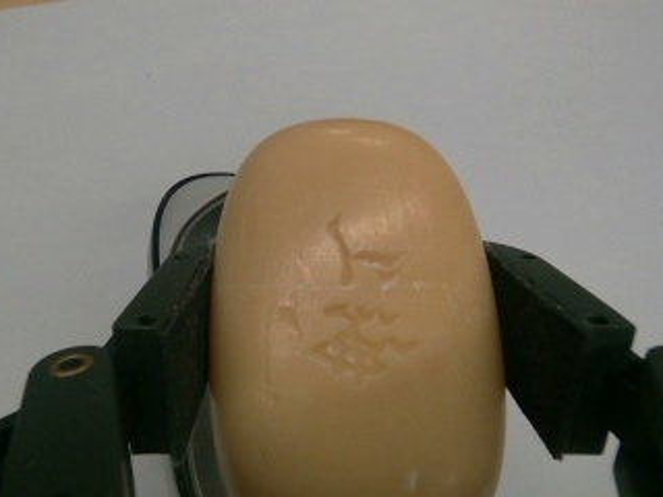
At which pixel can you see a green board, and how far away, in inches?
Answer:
I'd need a view that shows the green board, and this one doesn't.
Seen from the camera, which is farther off, the spot at (173, 415) or the spot at (231, 106)?
Answer:
The spot at (231, 106)
Locate the soap with one point.
Answer:
(353, 332)
